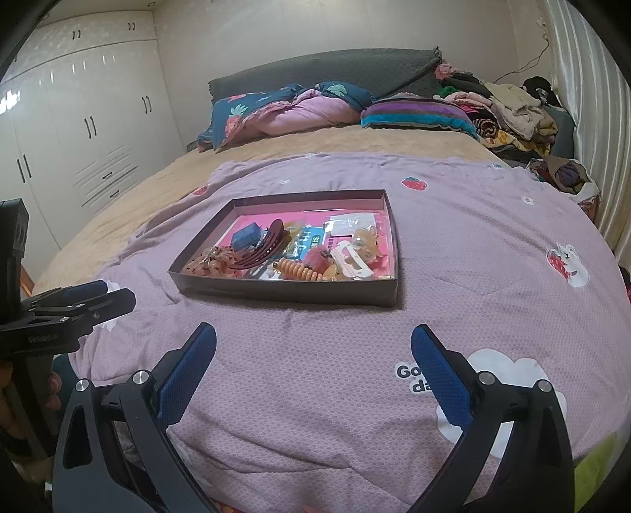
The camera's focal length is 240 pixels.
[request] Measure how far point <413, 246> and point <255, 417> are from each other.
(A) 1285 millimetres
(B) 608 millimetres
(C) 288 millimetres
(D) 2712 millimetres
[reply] C
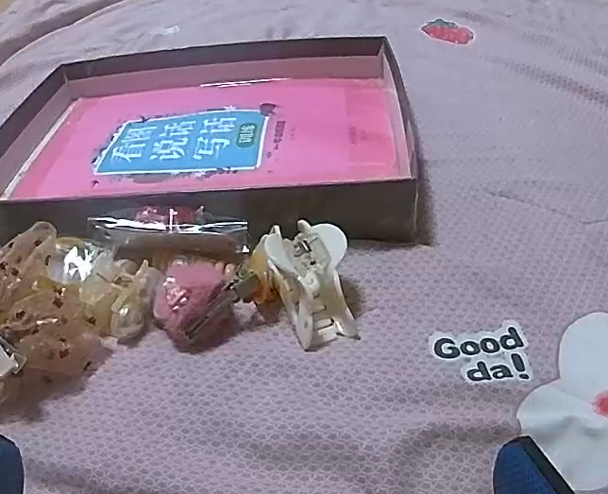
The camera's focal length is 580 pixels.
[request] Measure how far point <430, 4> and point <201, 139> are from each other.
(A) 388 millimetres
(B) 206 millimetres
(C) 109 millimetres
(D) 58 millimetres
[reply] A
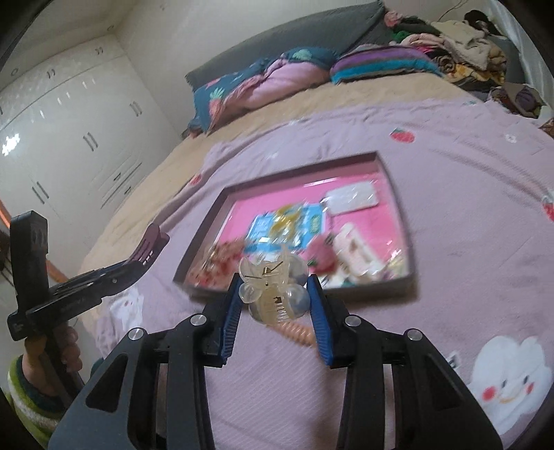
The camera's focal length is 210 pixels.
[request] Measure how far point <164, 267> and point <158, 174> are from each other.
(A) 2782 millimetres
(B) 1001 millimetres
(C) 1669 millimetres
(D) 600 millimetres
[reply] B
